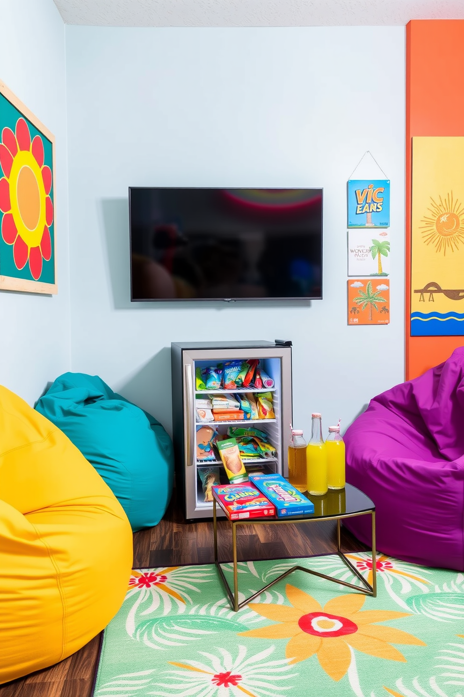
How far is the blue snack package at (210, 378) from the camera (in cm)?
298.6
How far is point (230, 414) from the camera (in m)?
2.957
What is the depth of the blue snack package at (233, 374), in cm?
299.0
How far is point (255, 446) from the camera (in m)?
3.059
